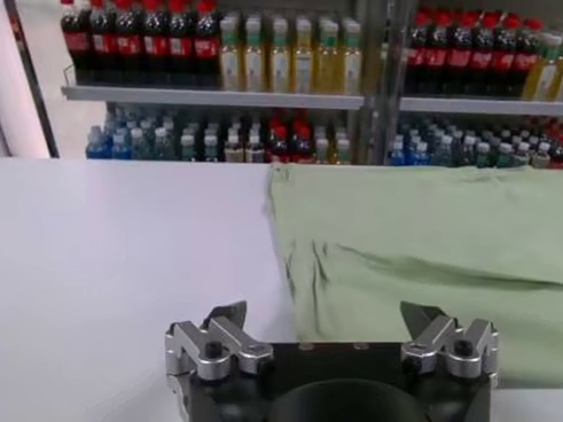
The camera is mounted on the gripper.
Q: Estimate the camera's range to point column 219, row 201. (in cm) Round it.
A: Approx. 41 cm.
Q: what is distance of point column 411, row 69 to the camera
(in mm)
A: Approx. 1118 mm.
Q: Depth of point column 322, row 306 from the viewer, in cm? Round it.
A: Approx. 28 cm.
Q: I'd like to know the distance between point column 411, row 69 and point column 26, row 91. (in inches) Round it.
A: Approx. 65 in.
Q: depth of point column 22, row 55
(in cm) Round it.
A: Approx. 100 cm.
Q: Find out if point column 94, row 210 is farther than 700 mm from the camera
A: No.
